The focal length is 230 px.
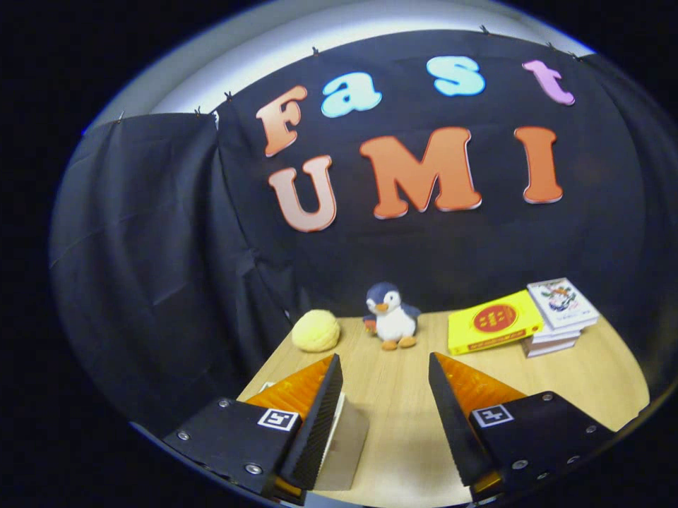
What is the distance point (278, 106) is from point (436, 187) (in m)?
0.823

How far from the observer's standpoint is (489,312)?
54.1 centimetres

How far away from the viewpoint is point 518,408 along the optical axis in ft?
0.162

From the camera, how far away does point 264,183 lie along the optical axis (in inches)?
38.88

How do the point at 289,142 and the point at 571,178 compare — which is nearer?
the point at 571,178

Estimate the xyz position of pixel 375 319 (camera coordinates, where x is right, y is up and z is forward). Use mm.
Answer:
(104, -228, 664)

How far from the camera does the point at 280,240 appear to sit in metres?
1.076

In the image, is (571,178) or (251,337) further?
(251,337)

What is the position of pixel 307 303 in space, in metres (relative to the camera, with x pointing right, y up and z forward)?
(-0.170, -0.293, 1.176)

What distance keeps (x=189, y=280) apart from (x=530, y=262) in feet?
4.515

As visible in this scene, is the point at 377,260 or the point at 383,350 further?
the point at 377,260

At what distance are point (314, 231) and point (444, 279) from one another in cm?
55.6

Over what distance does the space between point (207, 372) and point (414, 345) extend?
3.061ft

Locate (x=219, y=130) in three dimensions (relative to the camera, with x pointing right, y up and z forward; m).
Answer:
(-0.738, 0.811, 1.031)

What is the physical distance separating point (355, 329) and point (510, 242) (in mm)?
646

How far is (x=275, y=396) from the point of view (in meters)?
0.096

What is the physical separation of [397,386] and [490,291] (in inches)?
20.12

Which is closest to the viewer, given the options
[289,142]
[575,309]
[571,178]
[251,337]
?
[575,309]

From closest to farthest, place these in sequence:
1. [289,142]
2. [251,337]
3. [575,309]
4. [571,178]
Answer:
[575,309]
[571,178]
[289,142]
[251,337]

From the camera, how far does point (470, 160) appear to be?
608mm

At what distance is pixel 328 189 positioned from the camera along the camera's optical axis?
0.855 m

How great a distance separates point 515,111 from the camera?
1.538ft

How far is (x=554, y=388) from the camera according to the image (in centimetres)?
25.0
